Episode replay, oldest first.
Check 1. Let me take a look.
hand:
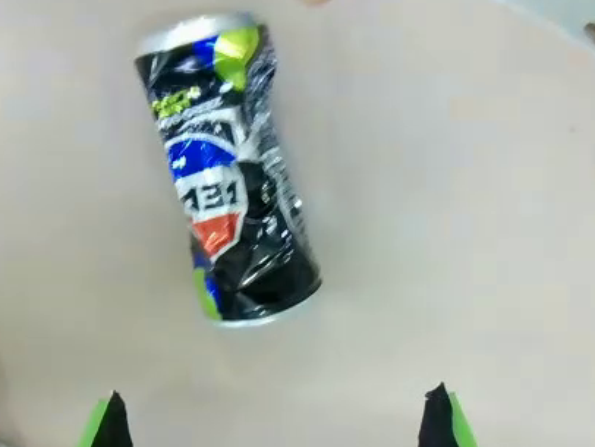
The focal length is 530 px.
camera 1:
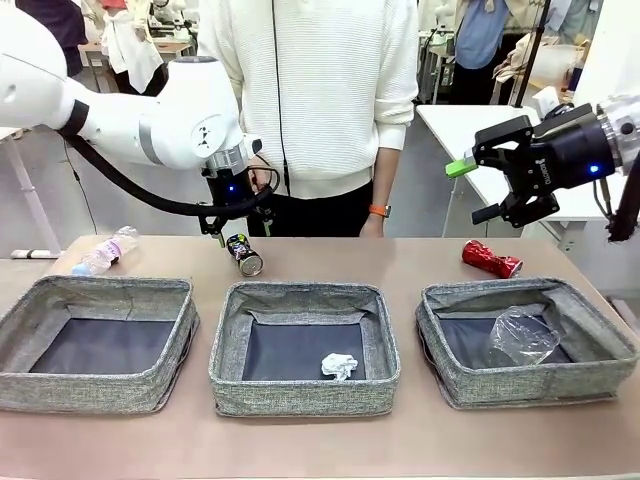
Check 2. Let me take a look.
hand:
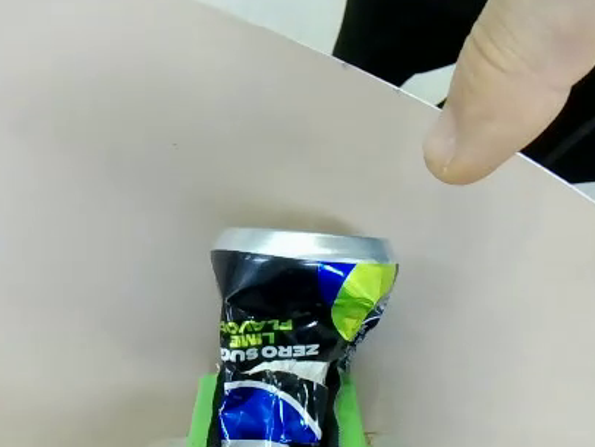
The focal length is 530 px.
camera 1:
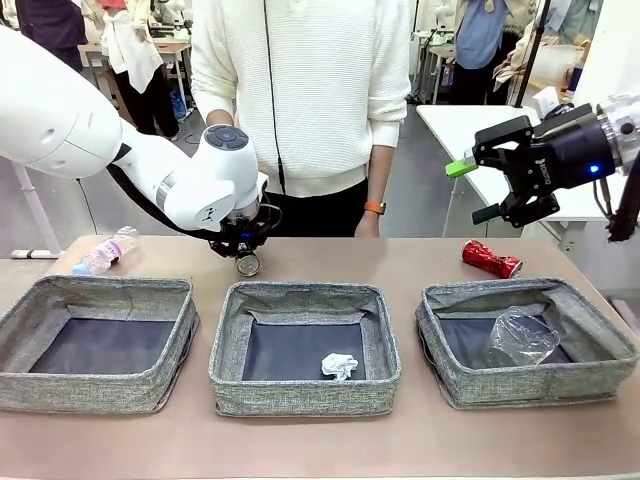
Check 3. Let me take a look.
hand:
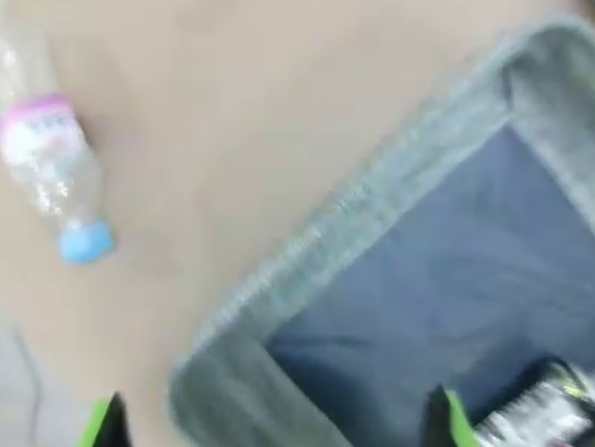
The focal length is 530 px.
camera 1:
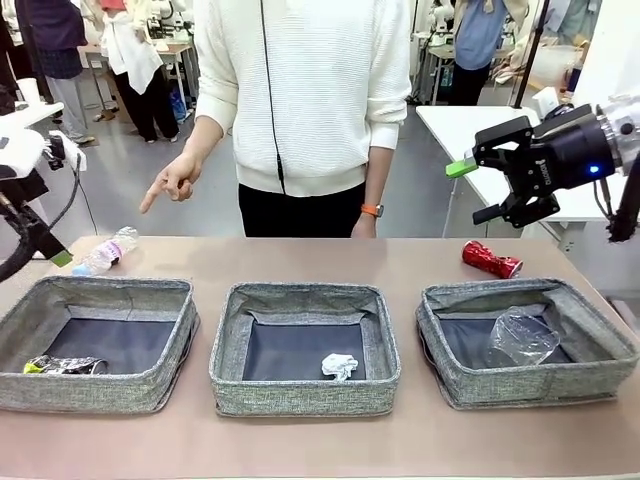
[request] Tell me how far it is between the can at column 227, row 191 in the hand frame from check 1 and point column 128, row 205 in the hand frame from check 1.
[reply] 60 millimeters
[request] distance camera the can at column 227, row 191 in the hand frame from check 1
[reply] 189 millimeters
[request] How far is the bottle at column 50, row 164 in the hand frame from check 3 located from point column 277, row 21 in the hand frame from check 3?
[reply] 164 millimeters
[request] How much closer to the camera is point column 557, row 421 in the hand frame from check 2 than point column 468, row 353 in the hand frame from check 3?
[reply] 130 millimeters
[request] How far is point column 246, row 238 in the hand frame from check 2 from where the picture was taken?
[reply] 123 millimeters
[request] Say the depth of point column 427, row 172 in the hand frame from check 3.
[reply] 303 millimeters
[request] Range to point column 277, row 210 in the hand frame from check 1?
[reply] 195 millimeters
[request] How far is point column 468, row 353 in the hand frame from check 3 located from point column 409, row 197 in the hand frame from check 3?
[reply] 102 millimeters
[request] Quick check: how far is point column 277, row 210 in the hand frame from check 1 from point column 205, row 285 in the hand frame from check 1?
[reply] 39 millimeters
